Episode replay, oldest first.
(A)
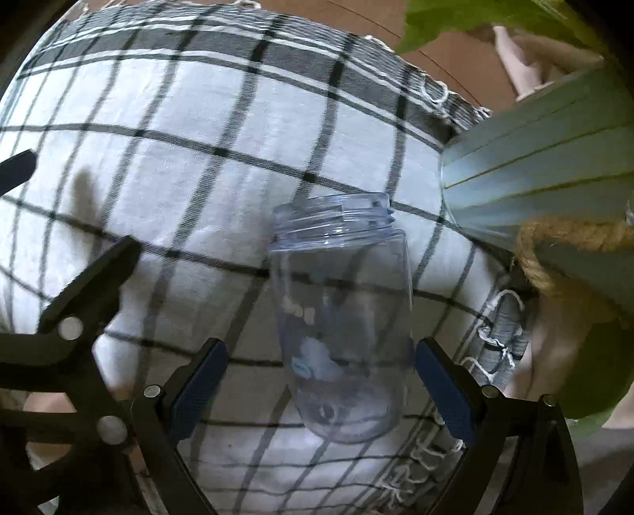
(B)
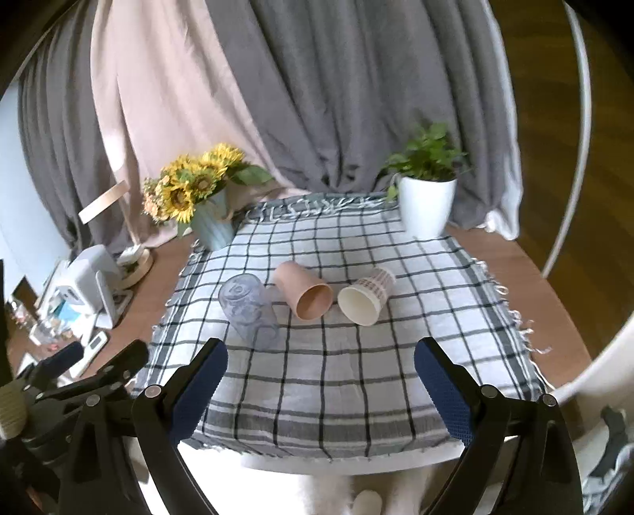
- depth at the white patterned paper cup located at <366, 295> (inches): 14.2
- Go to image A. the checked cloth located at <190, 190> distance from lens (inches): 4.5
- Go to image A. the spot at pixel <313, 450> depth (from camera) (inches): 7.1
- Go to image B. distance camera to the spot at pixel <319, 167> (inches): 25.2
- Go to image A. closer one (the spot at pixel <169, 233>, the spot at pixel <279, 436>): spot at pixel <169, 233>
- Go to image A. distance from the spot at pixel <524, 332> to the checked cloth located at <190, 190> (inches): 12.4
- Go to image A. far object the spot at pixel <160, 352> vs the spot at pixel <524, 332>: spot at pixel <524, 332>
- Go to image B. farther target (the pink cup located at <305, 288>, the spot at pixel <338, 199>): spot at pixel <338, 199>
